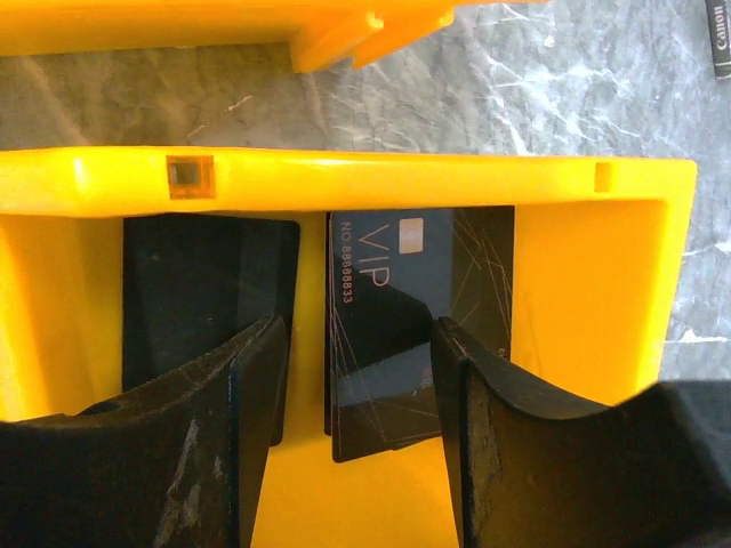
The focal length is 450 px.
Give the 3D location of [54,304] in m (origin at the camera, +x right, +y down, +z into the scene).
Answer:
(-0.077, 0.008, 0.106)

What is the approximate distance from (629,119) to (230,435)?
218 millimetres

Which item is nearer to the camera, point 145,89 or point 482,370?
point 482,370

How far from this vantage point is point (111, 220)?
13.1 cm

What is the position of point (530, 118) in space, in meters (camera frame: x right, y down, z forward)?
(0.065, -0.064, 0.187)

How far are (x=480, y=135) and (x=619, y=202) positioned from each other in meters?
0.070

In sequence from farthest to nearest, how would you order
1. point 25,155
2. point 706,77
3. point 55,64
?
point 706,77 → point 55,64 → point 25,155

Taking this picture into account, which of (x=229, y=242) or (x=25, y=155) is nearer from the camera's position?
(x=25, y=155)

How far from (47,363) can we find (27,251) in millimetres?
26

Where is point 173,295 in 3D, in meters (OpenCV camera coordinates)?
(-0.064, 0.008, 0.141)

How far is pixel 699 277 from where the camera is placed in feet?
0.858

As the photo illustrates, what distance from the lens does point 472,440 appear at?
0.092 metres

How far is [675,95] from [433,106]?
0.453 ft

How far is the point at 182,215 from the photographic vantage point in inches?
5.43

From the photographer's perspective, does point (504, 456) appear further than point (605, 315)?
No

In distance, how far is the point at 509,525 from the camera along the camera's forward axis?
71mm

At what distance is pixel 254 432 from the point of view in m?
0.109

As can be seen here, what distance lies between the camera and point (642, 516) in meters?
0.040

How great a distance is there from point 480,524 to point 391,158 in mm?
72

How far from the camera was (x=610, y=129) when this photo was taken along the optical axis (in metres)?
0.206

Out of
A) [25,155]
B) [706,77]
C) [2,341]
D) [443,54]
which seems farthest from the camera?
[706,77]

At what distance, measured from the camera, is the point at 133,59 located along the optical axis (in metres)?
0.127

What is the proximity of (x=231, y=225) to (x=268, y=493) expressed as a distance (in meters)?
0.094
